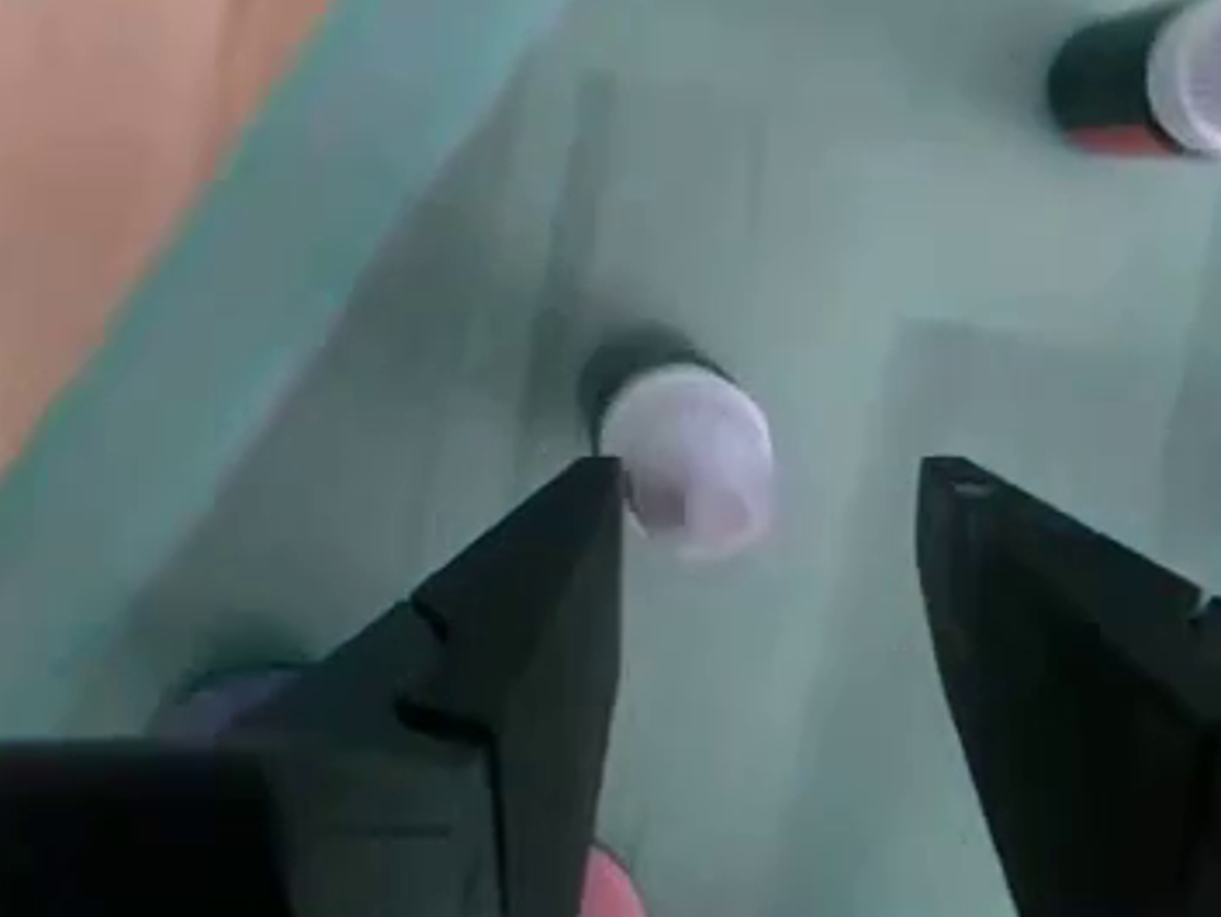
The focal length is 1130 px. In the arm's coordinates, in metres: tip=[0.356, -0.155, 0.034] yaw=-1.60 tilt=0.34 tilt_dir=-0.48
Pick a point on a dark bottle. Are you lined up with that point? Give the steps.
Dark bottle: at (676, 451)
Where the gripper would land: (757, 475)
Error right in the image: about -0.008 m
Error up in the image: about 0.003 m
Image right, in the arm's axes = (cos(yaw), sin(yaw)) = (cos(-1.60), sin(-1.60)) = (-0.029, -1.000)
Image up, in the arm's axes = (-sin(yaw), cos(yaw)) = (1.000, -0.029)
Move = error right * image right + error up * image up = -0.008 * (-0.029, -1.000) + 0.003 * (1.000, -0.029) = (0.003, 0.008) m
Goal = tip + move = (0.356, -0.155) + (0.003, 0.008) = (0.359, -0.147) m
Length of the move = sqrt(0.003^2 + 0.008^2) = 0.009 m
Lined up (within 0.02 m)? 0.009 < 0.02, so yes
